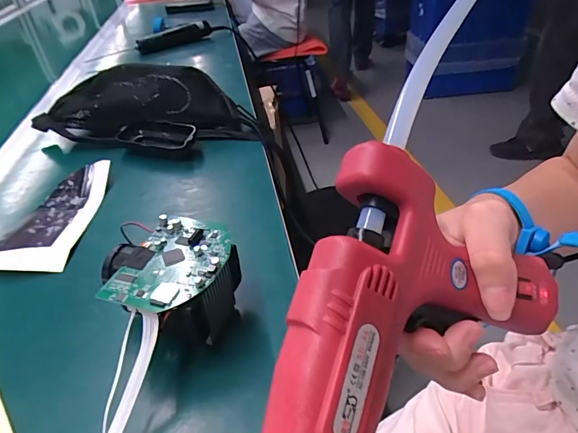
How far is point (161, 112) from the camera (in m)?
0.547
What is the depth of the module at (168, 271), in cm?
31.5
